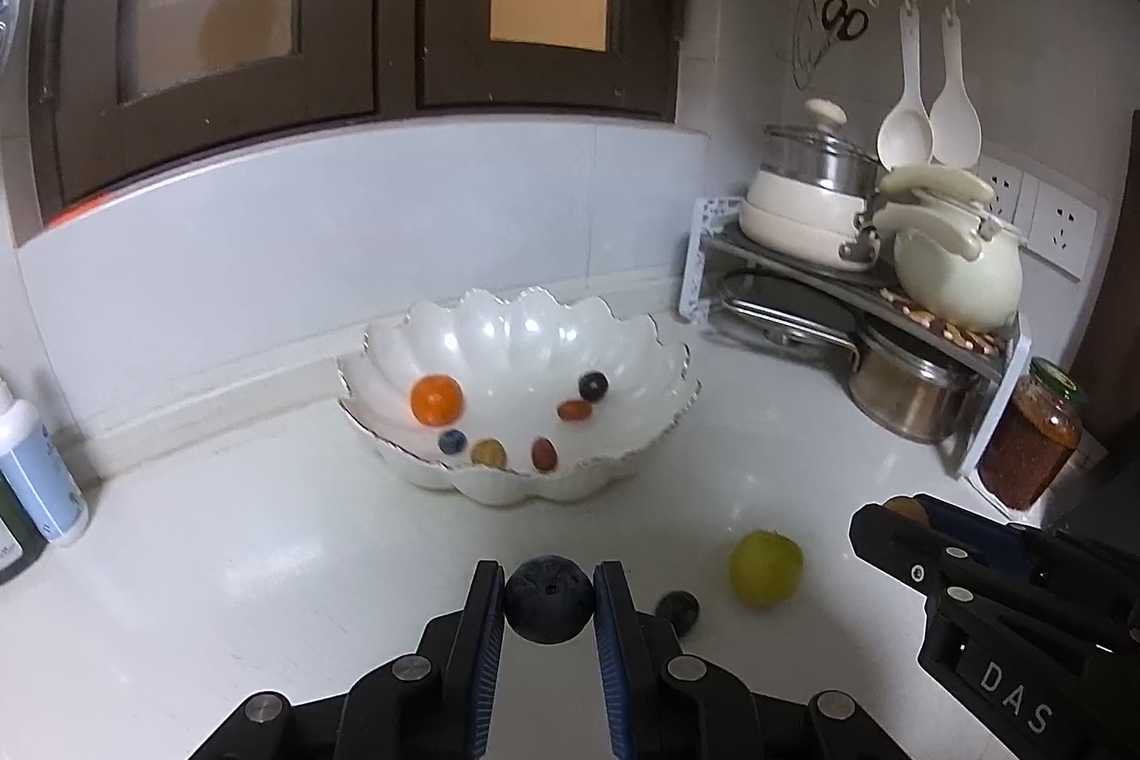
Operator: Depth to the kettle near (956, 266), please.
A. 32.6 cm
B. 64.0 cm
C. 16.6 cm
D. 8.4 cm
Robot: A. 32.6 cm
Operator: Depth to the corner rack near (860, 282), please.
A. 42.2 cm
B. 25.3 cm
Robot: A. 42.2 cm
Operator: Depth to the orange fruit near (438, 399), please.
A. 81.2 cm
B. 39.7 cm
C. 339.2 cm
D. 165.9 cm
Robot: B. 39.7 cm
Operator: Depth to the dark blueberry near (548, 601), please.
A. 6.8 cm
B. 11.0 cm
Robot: B. 11.0 cm
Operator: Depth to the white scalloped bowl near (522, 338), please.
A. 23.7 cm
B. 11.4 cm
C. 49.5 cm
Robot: C. 49.5 cm
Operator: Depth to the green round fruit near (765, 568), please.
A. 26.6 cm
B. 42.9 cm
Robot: A. 26.6 cm
